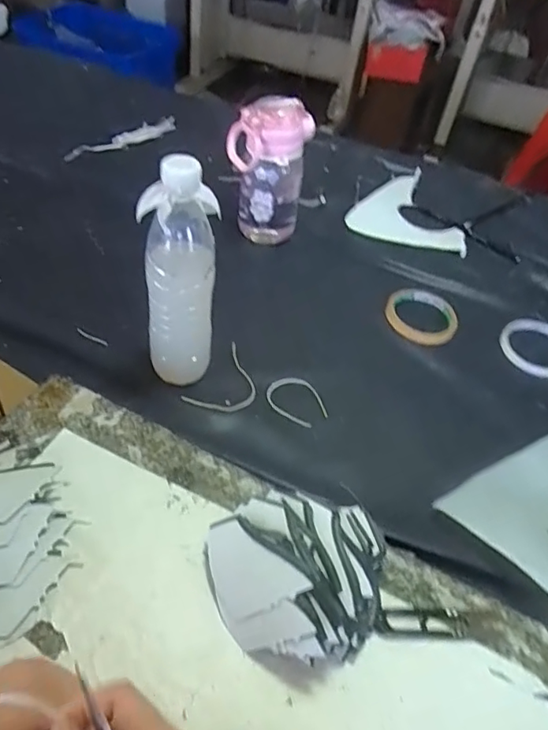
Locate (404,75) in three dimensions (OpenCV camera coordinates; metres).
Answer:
(0.526, -1.186, 2.365)

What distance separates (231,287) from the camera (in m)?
0.763

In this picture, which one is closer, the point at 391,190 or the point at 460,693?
the point at 460,693

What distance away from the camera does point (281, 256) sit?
79.0 cm

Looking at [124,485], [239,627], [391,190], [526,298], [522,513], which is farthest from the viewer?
[391,190]

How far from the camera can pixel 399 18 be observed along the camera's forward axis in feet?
7.587

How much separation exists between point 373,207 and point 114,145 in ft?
1.495

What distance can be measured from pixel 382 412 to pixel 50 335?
387mm

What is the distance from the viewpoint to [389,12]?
7.679ft

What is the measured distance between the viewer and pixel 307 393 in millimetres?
599

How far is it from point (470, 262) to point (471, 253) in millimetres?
26

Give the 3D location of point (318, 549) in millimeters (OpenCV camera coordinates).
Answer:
(32, 137, 408)

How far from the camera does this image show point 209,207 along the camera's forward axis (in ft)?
1.572

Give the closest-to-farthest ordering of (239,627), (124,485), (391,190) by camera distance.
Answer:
(239,627) < (124,485) < (391,190)

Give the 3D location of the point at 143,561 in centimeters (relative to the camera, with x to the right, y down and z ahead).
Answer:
(-10.5, 15.7, 42.4)

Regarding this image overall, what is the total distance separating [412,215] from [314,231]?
16.6 cm

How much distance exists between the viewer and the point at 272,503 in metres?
0.428

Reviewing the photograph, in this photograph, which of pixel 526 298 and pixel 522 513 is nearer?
pixel 522 513

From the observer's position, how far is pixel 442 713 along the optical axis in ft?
1.265

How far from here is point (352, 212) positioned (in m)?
0.870

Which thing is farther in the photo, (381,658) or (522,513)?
(522,513)

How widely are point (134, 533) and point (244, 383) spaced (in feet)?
0.722

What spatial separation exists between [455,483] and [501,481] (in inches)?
1.83
